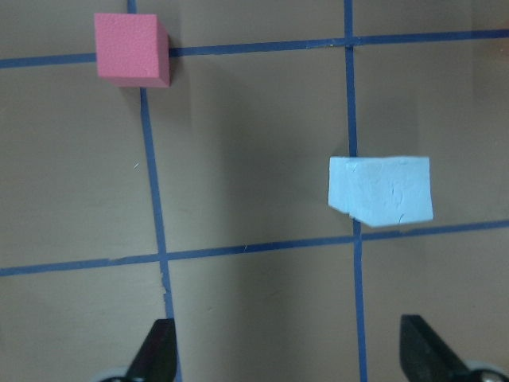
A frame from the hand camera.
### Next target the block at (x=131, y=41): what gripper-frame move gets the fingertips there?
135 millimetres left, 180 millimetres up and 217 millimetres forward, gripper frame.

